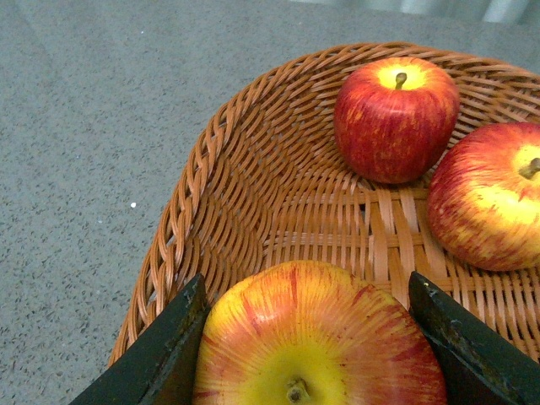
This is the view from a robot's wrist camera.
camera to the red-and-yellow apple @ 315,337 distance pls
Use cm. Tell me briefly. Looks like 7.7 cm.
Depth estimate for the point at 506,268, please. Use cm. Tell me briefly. 16.5 cm.
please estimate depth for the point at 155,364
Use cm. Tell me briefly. 6.4 cm.
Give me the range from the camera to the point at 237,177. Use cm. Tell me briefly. Estimated at 18.9 cm.
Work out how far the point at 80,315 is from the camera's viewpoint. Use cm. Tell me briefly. Maybe 18.8 cm.
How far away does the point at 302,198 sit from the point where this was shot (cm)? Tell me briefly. It's about 22.1 cm away.
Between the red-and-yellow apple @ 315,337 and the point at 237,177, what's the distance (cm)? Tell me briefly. Straight line: 12.4 cm.
